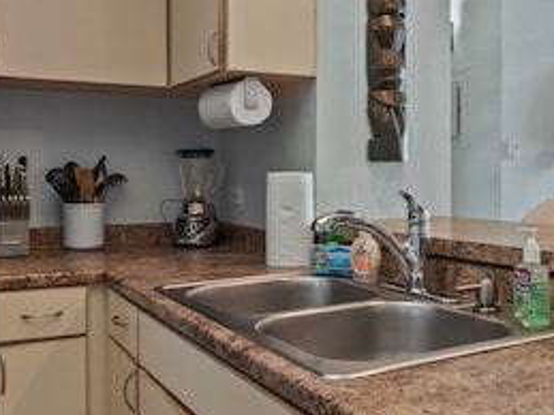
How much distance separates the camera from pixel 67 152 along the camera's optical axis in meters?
2.37

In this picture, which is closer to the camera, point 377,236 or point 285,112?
point 377,236

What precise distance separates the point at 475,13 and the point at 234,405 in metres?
3.08

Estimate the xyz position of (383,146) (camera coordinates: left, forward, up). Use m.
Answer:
(-0.35, 2.04, 0.20)

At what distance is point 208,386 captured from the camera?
1187 millimetres

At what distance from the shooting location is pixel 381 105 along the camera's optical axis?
203 centimetres

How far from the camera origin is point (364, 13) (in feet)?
6.67

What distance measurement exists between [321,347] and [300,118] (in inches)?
35.8

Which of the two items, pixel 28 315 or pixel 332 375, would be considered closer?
pixel 332 375

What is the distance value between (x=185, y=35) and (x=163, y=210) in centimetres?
75

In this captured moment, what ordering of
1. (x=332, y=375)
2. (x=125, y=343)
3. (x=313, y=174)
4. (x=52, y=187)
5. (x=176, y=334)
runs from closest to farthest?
(x=332, y=375) → (x=176, y=334) → (x=125, y=343) → (x=313, y=174) → (x=52, y=187)

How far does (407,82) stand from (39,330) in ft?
4.51

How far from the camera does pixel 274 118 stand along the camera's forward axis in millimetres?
2208

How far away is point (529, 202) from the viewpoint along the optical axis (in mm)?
3590

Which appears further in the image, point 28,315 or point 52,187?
point 52,187

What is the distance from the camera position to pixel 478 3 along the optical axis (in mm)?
3520

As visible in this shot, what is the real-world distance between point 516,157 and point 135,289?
261 centimetres

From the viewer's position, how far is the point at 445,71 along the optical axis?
220 centimetres

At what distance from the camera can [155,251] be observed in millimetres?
2277

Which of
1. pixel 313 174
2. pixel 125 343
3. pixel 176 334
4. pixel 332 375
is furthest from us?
pixel 313 174

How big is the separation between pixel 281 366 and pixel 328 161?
3.71 feet

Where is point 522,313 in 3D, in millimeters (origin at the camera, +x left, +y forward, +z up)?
(-452, 1170, -193)

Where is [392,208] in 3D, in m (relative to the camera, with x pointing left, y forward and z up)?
(-0.39, 2.12, 0.00)
